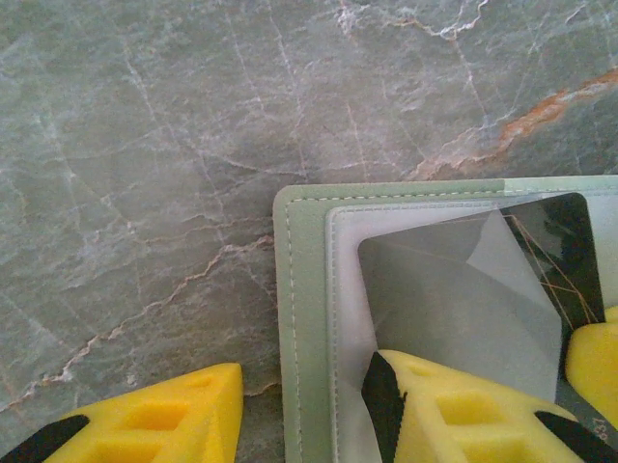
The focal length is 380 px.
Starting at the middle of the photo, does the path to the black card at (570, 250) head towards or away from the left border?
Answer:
Away from.
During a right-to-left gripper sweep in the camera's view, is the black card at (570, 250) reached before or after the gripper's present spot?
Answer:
Before.
